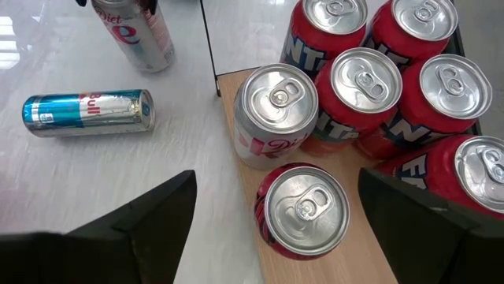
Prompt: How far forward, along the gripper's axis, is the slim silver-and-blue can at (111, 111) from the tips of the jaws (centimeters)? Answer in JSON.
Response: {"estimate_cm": 19.3}

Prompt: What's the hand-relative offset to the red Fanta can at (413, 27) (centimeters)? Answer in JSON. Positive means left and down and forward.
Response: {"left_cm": -12.1, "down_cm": -7.1, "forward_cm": 12.7}

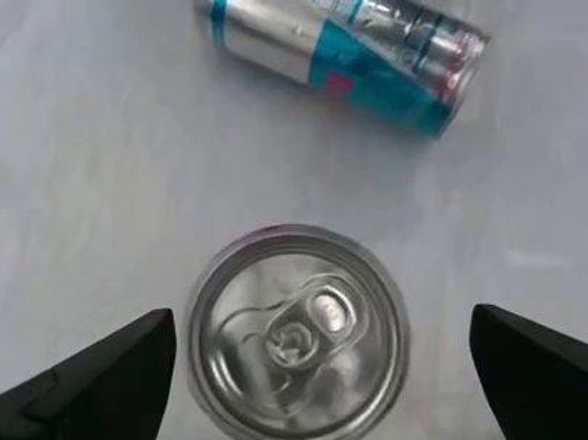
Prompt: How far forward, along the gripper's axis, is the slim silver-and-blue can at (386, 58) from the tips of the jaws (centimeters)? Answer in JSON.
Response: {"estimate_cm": 12.5}

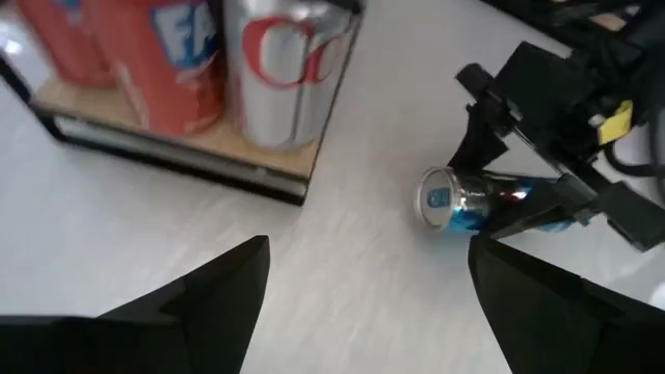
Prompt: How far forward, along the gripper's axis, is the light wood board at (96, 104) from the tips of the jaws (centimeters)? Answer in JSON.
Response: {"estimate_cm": 14.0}

